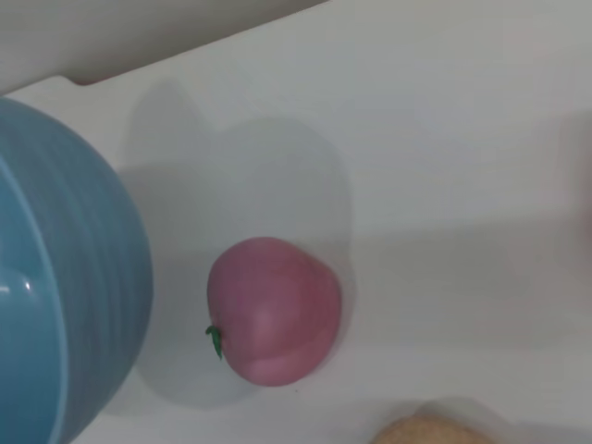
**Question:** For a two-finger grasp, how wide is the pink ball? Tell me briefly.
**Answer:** To grasp the pink ball, the gripper must open about 2.3 inches.

